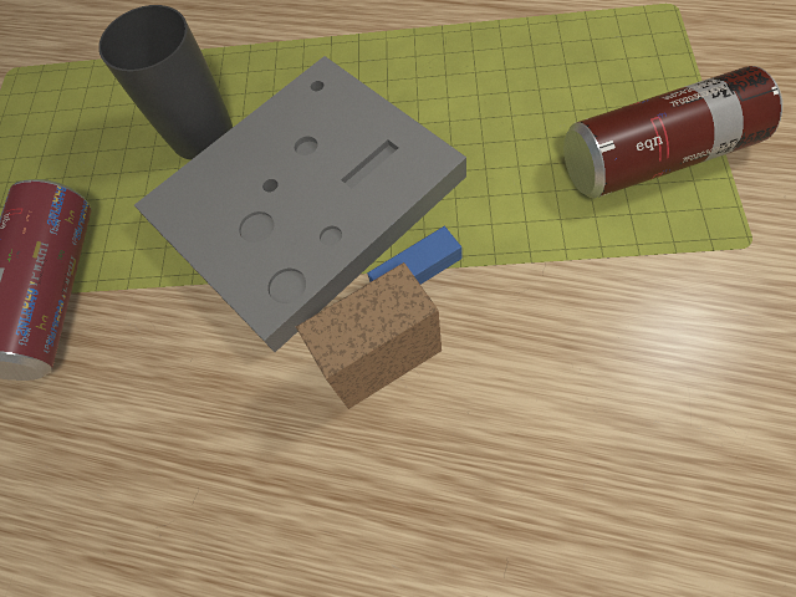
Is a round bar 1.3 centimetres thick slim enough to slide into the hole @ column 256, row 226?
Yes
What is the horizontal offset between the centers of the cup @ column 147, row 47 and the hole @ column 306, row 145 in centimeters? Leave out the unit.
10.3
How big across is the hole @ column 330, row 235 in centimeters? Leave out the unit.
1.6
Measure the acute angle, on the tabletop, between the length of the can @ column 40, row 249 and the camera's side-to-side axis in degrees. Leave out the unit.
89
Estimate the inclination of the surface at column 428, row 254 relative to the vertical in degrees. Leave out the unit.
90
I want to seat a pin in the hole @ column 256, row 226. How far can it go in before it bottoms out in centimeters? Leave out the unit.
0.3
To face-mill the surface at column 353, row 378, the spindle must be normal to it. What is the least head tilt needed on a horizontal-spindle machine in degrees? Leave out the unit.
0
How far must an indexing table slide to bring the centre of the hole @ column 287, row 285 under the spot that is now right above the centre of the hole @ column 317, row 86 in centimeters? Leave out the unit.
17.3
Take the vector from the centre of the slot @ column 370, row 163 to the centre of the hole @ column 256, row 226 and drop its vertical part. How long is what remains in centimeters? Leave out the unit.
9.3
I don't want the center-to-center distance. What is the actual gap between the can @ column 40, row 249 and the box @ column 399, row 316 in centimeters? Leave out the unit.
17.7
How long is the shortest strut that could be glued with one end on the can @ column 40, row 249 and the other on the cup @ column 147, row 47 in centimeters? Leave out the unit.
7.3
